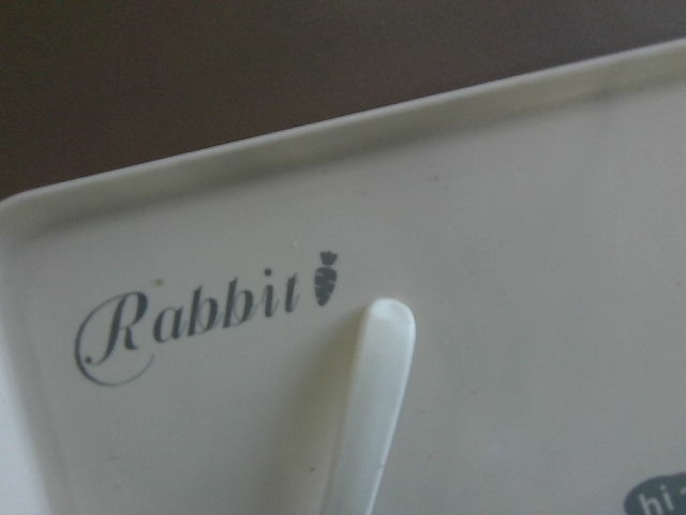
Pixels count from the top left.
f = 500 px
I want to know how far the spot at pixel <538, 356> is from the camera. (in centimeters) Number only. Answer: 16
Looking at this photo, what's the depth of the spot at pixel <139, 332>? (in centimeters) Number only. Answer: 16
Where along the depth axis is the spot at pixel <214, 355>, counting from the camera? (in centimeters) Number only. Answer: 16
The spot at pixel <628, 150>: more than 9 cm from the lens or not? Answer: yep
